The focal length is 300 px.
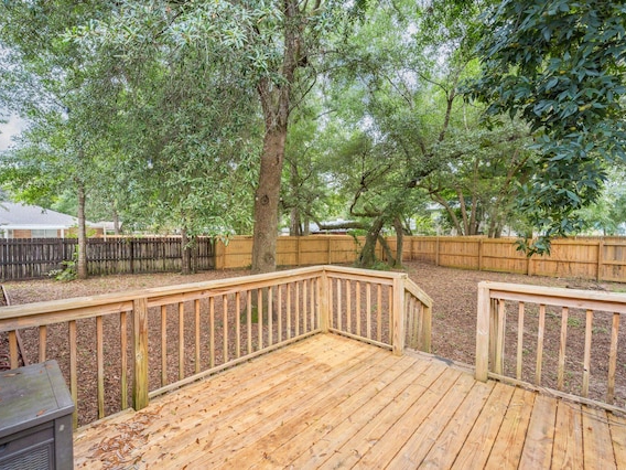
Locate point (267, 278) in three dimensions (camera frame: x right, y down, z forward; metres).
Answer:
(-0.49, 0.46, 3.19)

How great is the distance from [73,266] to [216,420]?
9660mm

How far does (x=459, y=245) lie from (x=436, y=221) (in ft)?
38.9

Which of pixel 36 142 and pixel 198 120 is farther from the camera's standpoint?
pixel 36 142

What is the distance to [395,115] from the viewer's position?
312 inches

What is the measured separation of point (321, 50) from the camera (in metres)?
5.12

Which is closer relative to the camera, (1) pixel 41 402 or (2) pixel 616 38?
(1) pixel 41 402

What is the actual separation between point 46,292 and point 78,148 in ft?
15.1

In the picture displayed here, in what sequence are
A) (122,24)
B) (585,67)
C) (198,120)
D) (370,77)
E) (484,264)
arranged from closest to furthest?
1. (585,67)
2. (122,24)
3. (198,120)
4. (370,77)
5. (484,264)

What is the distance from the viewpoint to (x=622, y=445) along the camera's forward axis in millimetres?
1951

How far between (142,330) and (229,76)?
10.7 ft

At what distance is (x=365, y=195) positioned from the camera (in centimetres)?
1177

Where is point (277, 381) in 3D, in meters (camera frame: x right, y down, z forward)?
(-0.33, 1.31, 2.70)

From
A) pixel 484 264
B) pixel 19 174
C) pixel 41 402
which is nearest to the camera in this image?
pixel 41 402

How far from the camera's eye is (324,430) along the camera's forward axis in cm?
205

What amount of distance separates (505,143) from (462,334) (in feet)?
18.7

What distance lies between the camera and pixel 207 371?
107 inches

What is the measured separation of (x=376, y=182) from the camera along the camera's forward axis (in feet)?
35.5

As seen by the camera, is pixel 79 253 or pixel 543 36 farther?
pixel 79 253

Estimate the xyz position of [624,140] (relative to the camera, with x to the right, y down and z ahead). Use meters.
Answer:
(2.22, -0.67, 2.22)

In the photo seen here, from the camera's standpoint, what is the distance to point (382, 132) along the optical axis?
873 cm

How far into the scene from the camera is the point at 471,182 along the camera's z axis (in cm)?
1267

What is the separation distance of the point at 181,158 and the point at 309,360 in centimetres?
277
